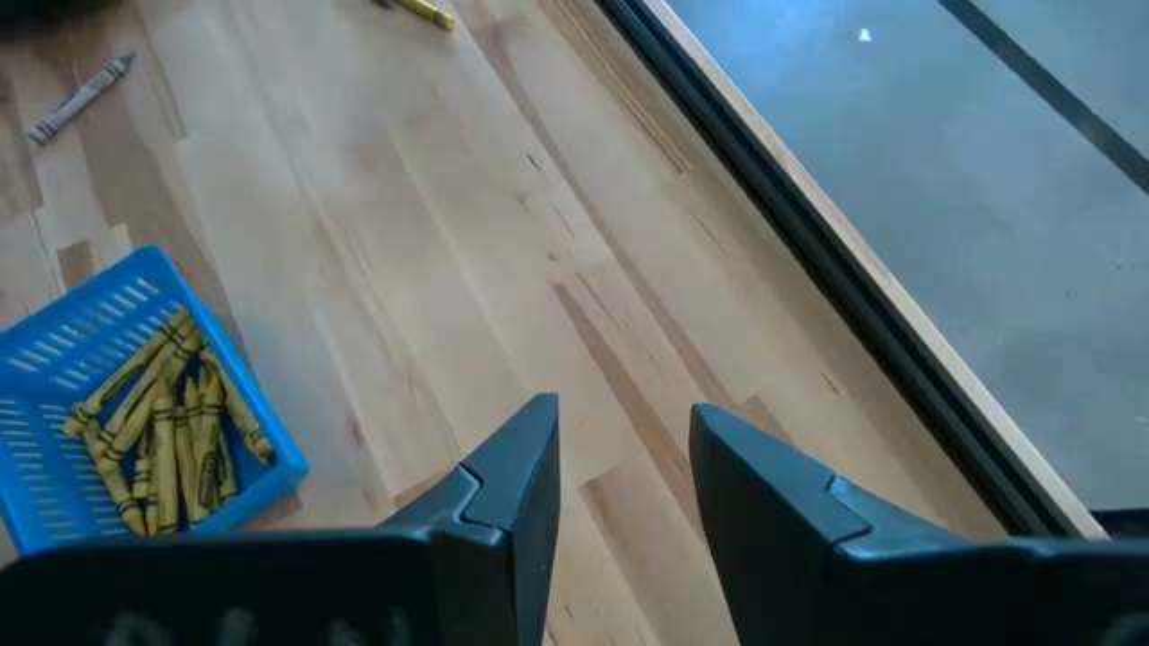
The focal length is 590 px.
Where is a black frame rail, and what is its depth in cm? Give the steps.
Position in the image: (999, 476)
Opposite edges: (818, 283), (851, 255)
Apparent size = sqrt((851 - 818)^2 + (283 - 255)^2) = 43 px
True size ≈ 2.4 cm
Distance = focal length * true size / apparent size = 590 * 2.4 / 43 = 32.9 cm
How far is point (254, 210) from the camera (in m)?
0.38
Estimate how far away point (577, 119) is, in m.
0.40
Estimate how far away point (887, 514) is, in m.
0.07
